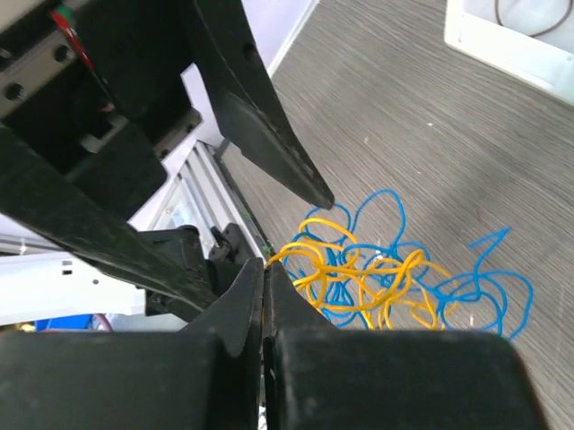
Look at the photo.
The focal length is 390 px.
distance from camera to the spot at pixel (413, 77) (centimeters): 38.1
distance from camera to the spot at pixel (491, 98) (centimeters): 32.2
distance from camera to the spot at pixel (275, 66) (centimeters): 56.0
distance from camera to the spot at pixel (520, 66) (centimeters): 27.4
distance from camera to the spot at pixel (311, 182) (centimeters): 18.2
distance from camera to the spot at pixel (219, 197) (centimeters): 58.7
